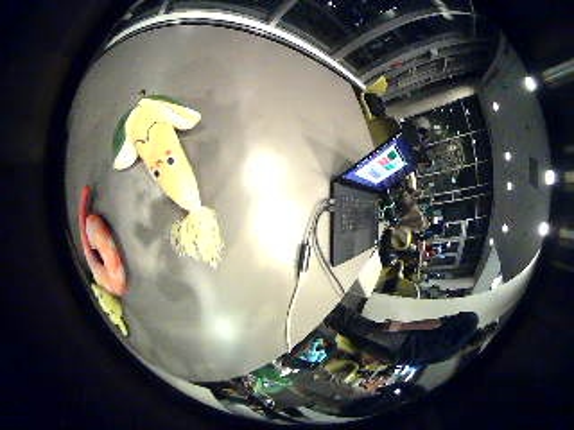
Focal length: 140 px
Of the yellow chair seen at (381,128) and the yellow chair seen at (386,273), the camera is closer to the yellow chair seen at (381,128).
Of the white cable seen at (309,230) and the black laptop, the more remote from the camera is the black laptop.
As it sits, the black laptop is 8 inches tall.
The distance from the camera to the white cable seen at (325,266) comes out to 13 inches.
